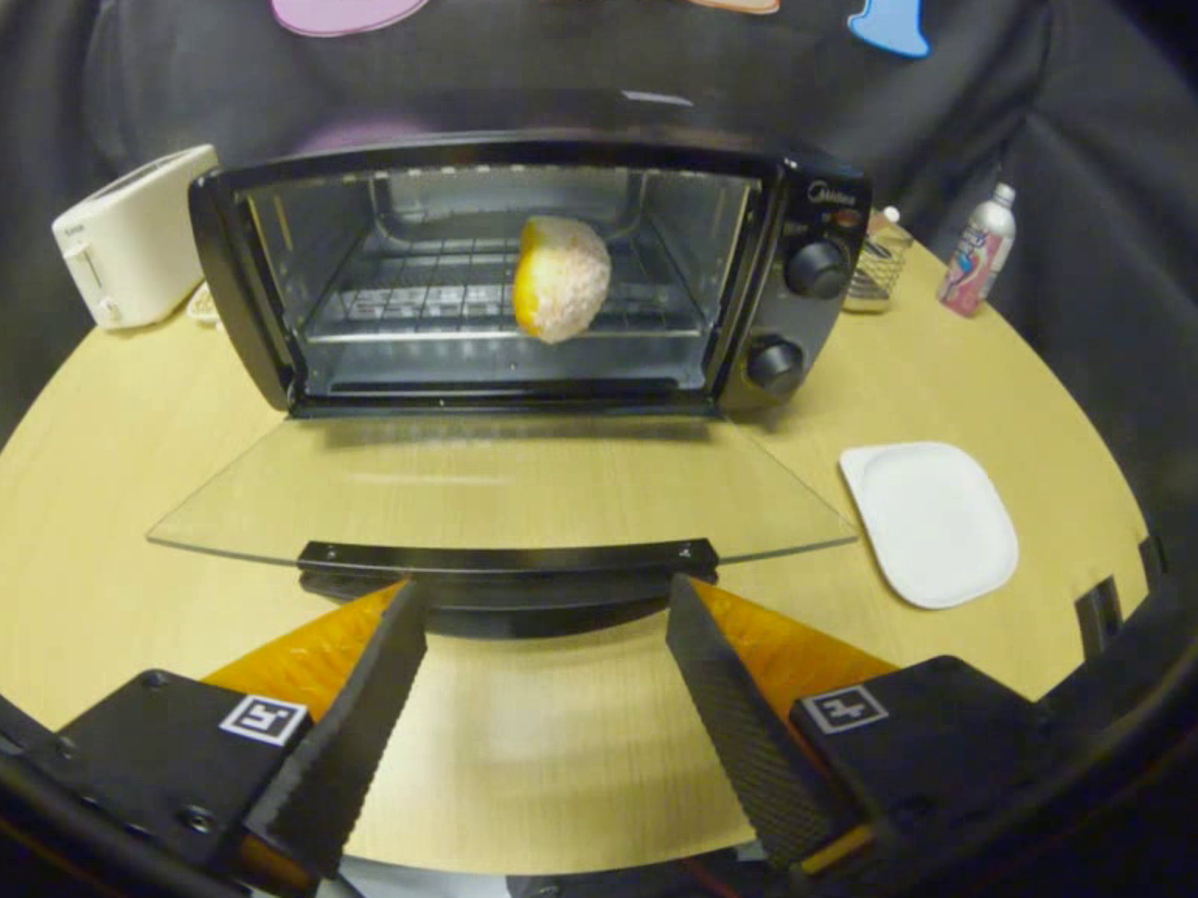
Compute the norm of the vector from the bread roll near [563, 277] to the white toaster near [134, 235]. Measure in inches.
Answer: 17.0
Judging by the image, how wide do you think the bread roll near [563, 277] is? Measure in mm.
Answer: 47
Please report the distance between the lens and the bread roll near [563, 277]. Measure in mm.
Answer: 239
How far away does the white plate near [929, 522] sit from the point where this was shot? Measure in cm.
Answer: 26.1
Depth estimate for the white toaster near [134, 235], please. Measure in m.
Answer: 0.339
